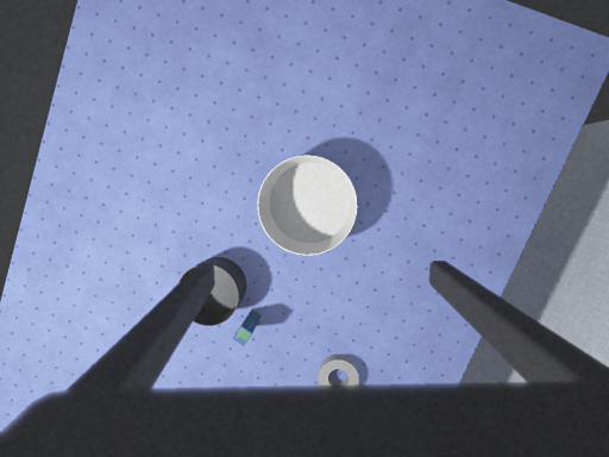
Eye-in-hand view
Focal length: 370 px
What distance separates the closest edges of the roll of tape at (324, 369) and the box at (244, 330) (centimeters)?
12cm
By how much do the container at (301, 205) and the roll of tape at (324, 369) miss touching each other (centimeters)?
17cm
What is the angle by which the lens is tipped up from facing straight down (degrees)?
9 deg
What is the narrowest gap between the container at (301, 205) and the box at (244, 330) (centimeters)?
12cm
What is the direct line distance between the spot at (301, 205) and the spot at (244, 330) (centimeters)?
20cm
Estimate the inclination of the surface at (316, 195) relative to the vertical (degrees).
90 deg
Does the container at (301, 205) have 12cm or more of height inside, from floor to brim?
No
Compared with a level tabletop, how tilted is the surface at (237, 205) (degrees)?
0 deg
